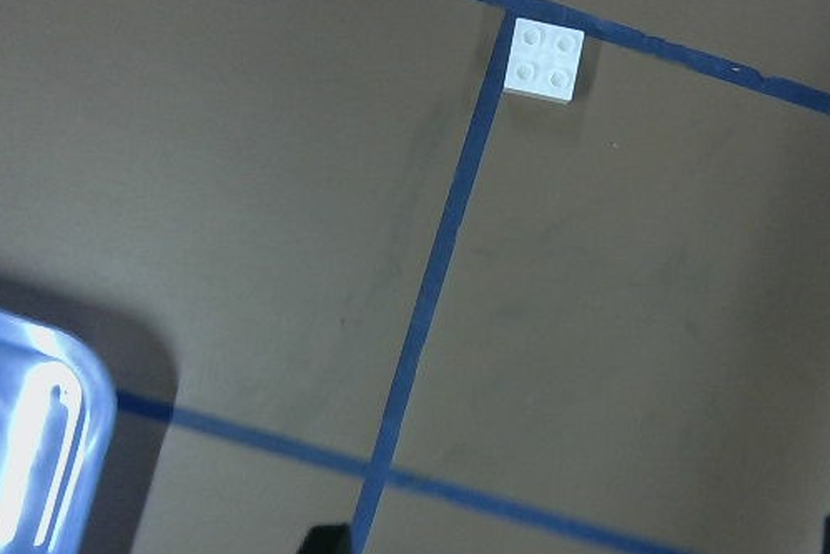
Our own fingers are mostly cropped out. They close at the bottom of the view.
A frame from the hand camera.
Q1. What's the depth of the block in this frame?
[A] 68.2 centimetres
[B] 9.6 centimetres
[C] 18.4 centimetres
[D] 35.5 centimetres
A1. D

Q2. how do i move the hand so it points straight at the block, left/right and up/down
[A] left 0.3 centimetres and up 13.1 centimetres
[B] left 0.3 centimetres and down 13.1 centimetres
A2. A

